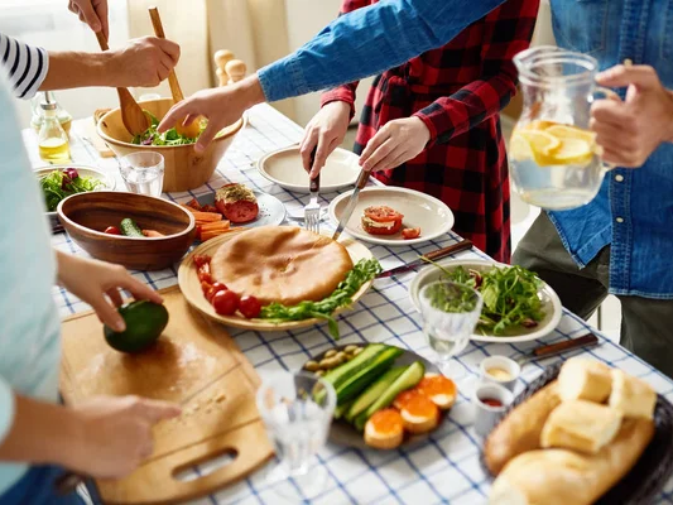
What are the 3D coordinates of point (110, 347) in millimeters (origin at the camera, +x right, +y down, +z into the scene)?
(-397, 167, 1293)

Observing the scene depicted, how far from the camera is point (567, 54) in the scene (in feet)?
3.66

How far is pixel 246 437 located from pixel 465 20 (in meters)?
1.09

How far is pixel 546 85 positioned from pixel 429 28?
2.26ft

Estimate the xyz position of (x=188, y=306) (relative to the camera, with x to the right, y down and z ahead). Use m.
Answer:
(-0.29, 0.10, 1.42)

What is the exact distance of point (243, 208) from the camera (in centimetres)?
175

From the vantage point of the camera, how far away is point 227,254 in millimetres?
1502

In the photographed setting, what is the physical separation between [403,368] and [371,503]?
0.25 metres

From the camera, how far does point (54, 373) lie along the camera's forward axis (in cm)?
97

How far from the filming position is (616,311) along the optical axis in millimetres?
2976

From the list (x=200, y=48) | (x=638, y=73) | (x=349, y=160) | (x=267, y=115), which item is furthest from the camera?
(x=200, y=48)

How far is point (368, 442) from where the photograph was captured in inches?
42.3

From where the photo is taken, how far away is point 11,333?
0.85 meters

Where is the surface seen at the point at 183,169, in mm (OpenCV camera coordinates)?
(-384, -208, 1851)

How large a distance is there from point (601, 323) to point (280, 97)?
5.46 feet

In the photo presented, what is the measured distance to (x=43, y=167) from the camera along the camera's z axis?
6.25 feet

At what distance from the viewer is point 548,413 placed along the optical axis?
1005 mm

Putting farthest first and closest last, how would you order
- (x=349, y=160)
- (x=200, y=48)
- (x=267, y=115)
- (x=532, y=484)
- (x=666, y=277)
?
1. (x=200, y=48)
2. (x=267, y=115)
3. (x=349, y=160)
4. (x=666, y=277)
5. (x=532, y=484)

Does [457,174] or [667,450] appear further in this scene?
[457,174]

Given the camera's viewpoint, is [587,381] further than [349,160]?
No

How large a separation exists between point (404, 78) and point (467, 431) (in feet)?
3.92

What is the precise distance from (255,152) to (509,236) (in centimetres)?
84
